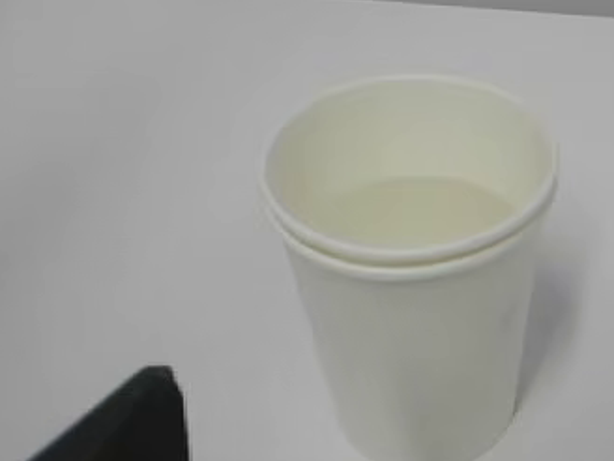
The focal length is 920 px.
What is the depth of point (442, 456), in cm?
25.1
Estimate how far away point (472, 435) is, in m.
0.25
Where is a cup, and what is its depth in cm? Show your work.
Location: (409, 186)
Edge pixels: (359, 450), (427, 77)
Apparent span = √((427 - 359)² + (450 - 77)²) = 379 px
Actual span ≈ 10.5 cm
Depth = focal length · actual span / apparent span = 920 · 10.5 / 379 = 25.5 cm
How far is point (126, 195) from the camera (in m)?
0.37
